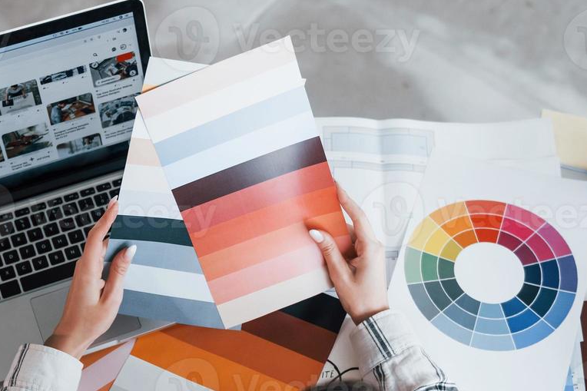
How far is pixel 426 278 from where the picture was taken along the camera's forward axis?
112 centimetres

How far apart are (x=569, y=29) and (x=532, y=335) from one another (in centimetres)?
147

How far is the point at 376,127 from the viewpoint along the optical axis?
4.10 feet

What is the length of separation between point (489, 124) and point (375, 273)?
0.34 meters

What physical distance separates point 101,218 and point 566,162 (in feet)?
2.27

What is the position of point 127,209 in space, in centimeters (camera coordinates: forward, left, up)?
(103, 22, -2)

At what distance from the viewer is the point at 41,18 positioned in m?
2.18

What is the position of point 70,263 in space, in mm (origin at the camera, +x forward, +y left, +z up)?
(1094, 311, -94)

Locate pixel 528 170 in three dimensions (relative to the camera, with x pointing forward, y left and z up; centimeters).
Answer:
(121, -35, 4)

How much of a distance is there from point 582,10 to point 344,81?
720 mm

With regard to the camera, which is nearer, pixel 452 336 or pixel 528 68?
pixel 452 336

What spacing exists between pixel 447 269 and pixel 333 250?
18 centimetres

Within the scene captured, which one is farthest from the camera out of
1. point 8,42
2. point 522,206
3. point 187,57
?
point 187,57

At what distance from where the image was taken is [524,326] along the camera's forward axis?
1081 mm

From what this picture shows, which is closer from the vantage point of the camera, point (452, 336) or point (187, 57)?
point (452, 336)

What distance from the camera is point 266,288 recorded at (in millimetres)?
1047

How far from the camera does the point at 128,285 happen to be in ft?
3.35

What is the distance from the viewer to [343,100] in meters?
2.17

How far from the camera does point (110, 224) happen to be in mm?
1010

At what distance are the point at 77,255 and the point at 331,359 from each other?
0.38 metres

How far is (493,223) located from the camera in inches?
45.9

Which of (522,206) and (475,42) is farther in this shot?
(475,42)

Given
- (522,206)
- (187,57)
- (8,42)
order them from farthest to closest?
(187,57)
(522,206)
(8,42)
